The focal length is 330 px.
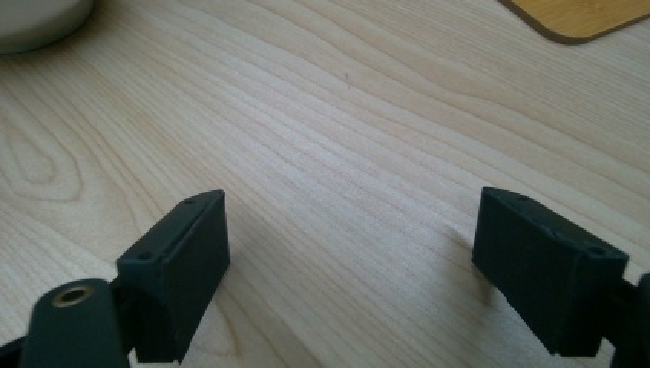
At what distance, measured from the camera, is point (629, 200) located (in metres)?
0.112

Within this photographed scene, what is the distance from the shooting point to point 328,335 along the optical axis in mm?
91

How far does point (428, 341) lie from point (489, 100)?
0.313ft

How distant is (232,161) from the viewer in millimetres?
119

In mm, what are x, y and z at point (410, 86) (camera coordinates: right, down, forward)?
(35, -40, 137)

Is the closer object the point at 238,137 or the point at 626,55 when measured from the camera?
the point at 238,137

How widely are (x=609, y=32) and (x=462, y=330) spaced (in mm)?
155

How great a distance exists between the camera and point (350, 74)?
140 millimetres

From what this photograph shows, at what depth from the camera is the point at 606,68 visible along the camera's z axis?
0.468ft

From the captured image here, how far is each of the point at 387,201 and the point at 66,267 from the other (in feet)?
0.332

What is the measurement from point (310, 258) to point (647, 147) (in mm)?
130

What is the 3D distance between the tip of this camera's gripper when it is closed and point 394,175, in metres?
0.019

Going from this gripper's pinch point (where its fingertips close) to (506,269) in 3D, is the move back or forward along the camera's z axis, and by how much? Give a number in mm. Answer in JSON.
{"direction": "back", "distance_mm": 37}

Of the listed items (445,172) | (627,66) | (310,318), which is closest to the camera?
(310,318)

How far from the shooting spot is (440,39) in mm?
152

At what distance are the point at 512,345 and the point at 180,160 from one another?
11.9cm

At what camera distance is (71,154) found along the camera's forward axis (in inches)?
4.73

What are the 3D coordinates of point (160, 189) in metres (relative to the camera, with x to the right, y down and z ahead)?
(-0.056, 0.002, 0.113)

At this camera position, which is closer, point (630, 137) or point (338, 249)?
point (338, 249)

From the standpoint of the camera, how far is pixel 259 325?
0.092m

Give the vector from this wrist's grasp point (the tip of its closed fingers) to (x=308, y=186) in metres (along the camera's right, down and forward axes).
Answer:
(-0.014, -0.006, 0.002)

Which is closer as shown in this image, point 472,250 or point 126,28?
point 472,250

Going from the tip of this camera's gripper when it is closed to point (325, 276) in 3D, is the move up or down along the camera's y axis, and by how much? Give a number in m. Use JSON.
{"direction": "down", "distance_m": 0.021}

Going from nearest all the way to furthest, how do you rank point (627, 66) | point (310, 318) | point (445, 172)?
point (310, 318) → point (445, 172) → point (627, 66)

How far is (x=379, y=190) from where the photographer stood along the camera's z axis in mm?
113

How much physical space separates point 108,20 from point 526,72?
7.59 inches

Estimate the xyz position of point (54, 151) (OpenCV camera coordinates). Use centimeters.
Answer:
(-9.9, -1.2, 12.1)
